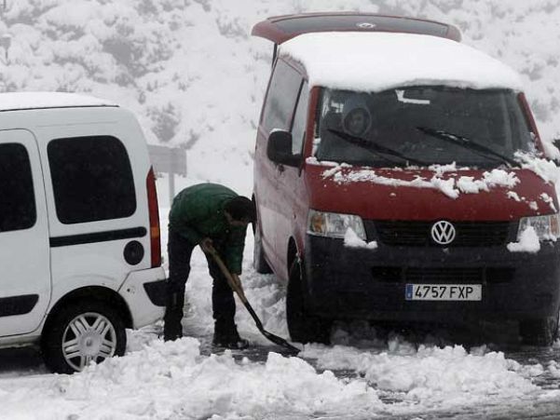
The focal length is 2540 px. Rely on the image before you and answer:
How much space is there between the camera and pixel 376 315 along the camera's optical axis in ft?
53.9

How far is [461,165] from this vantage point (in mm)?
17252

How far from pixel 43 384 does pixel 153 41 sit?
215ft

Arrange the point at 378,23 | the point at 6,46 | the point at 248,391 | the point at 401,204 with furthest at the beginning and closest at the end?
1. the point at 6,46
2. the point at 378,23
3. the point at 401,204
4. the point at 248,391

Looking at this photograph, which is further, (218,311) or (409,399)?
(218,311)

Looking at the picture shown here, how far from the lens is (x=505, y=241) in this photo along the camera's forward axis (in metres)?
16.5

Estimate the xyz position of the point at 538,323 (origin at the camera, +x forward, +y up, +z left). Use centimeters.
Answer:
(1733, -78, -176)

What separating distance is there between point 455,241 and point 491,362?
119 cm

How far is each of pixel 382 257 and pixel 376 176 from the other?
0.77 meters

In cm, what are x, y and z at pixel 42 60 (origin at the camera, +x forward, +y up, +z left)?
(7462, 438, 699)

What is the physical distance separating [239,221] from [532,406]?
334cm

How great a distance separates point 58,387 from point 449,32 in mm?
9849

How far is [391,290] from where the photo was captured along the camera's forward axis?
53.4 ft

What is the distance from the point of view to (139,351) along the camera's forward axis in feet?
49.8

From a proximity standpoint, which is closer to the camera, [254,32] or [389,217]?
[389,217]

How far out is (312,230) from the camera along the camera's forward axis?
16.6 metres

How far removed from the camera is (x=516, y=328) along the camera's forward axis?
1883 centimetres

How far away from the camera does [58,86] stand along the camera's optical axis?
7468 cm

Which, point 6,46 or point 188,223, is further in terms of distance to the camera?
point 6,46

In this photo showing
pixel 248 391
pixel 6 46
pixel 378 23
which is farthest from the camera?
pixel 6 46

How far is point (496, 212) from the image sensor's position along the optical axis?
53.9 ft

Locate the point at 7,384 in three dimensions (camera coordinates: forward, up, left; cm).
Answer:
(1437, -99, 154)

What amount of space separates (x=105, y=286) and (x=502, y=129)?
3917 mm
